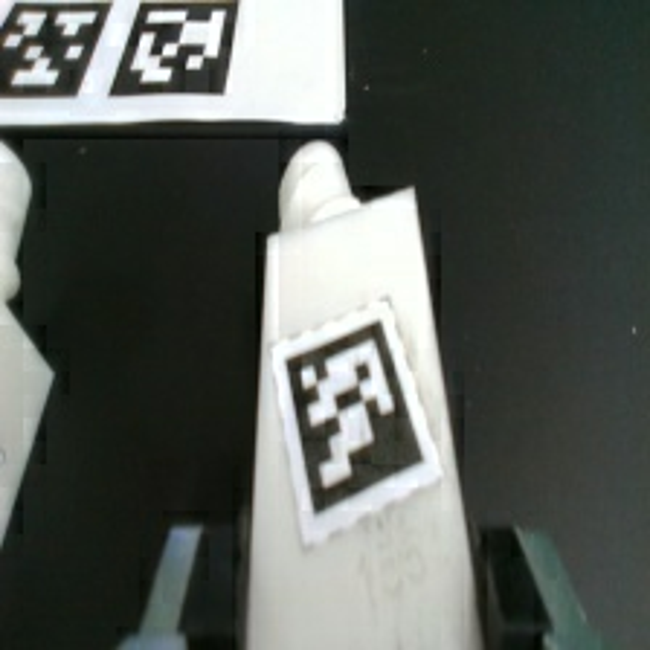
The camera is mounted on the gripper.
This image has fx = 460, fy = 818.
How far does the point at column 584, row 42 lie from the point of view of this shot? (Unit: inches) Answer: I'd estimate 8.2 in.
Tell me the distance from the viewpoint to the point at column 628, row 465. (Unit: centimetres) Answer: The point at column 628, row 465 sits about 12.1 cm away.
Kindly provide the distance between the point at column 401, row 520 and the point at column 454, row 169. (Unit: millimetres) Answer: Around 123 mm, point to point.
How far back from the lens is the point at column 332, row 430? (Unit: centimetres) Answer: About 6.9 cm from the camera.
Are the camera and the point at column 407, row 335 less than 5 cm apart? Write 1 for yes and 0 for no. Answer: 0
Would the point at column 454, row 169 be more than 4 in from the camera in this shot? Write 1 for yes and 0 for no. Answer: 1
